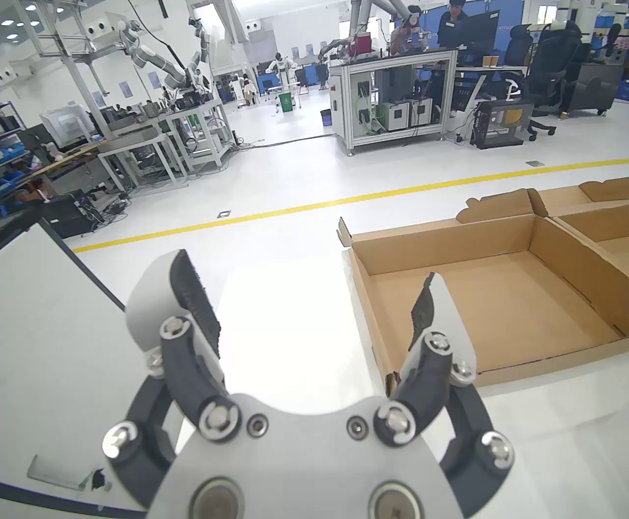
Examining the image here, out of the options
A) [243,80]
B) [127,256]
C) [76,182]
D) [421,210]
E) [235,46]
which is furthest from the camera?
[243,80]

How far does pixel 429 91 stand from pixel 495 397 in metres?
3.605

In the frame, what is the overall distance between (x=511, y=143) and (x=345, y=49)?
87.35 inches

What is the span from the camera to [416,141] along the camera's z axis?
2885mm

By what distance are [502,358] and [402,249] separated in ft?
0.660

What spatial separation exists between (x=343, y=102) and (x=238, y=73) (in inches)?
195.56

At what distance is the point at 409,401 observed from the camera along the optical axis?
0.217 ft

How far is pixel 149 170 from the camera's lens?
3.609 m

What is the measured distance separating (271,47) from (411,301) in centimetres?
732.5

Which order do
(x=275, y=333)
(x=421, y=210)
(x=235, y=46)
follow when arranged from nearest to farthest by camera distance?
(x=275, y=333) → (x=421, y=210) → (x=235, y=46)

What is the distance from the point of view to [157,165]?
3483 millimetres

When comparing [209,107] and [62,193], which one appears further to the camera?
[209,107]

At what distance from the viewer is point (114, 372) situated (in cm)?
45.3

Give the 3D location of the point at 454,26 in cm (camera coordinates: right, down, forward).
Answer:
(158.6, -252.7, 226.1)

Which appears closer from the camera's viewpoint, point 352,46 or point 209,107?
point 352,46

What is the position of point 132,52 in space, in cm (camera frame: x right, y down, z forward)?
(-192.4, -232.9, 236.8)

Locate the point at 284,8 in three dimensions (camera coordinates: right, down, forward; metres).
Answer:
(-0.473, -5.400, 4.611)

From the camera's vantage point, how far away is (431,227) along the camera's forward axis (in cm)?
40.5

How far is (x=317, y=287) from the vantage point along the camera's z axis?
422 millimetres

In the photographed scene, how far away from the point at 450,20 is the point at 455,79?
63.8 cm

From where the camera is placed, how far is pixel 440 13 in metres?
2.492

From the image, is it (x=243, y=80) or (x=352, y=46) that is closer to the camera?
(x=352, y=46)

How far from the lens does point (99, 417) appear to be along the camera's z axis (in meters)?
0.394
